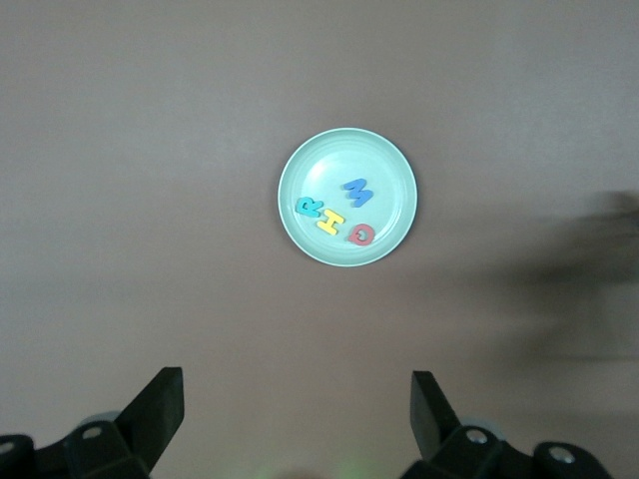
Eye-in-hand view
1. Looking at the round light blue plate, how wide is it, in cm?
20.0
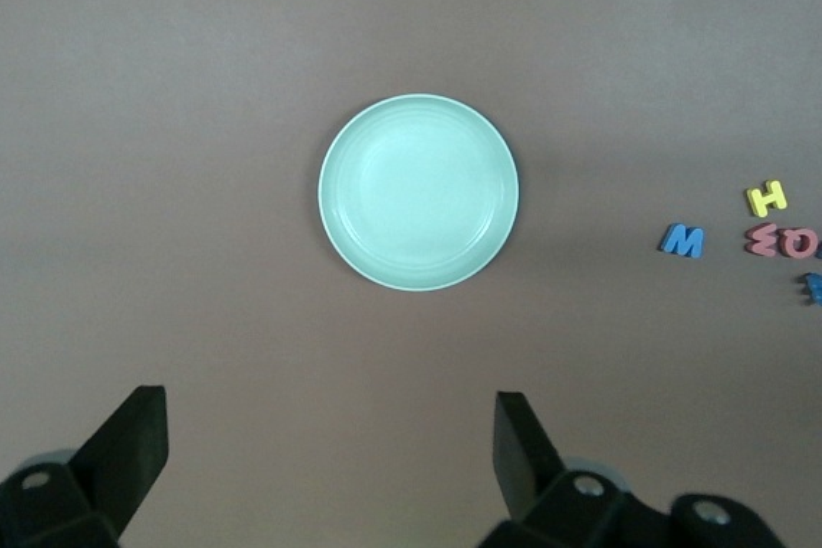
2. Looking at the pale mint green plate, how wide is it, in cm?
19.8
